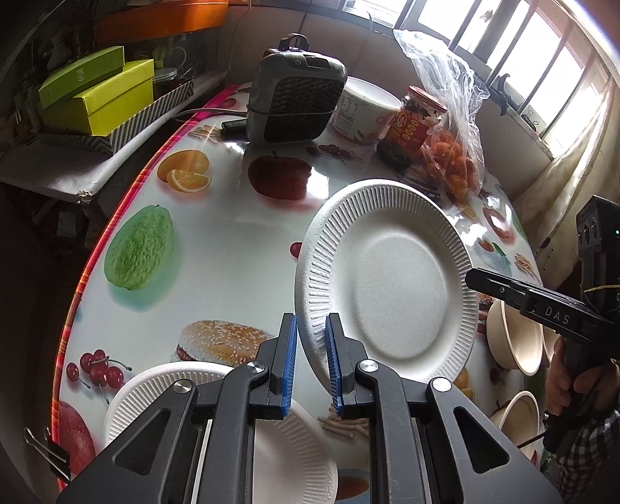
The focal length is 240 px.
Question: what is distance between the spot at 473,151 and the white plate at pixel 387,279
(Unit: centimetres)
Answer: 37.3

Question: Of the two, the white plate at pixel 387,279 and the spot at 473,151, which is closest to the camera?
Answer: white plate at pixel 387,279

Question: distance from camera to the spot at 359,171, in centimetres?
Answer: 31.8

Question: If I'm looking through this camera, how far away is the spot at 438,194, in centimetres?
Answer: 35.5

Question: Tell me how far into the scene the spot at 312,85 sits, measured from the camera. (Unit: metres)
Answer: 0.215

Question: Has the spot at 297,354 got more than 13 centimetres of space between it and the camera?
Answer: yes

